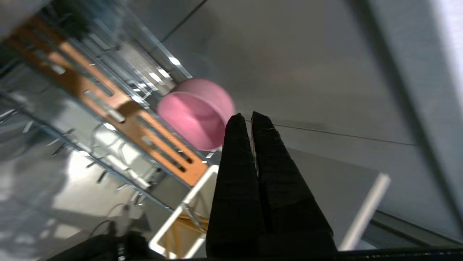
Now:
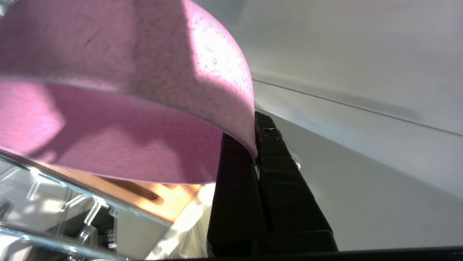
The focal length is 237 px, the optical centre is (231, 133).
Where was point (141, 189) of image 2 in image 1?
[183, 168]
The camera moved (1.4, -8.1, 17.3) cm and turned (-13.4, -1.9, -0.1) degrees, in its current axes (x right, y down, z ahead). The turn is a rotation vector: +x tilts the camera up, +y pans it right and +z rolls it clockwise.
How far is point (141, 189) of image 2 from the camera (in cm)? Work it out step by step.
Same point in image 1: (183, 168)
Lens distortion: small
Without the rotation = (183, 168) rotated by (13.4, 1.9, 0.1) degrees = (191, 112)
Parallax in y = 112 - 189 = -77 px
Pixels from centre = 112 - 133 = -21 px
Depth = (focal length · move down - pixels from centre · move ahead) / parallax = (237 · (-8.1) - (-21) · 17.3) / (-77) = (-1919.7 - (-363.3)) / (-77) = -1556.4 / (-77) = 20.2 cm
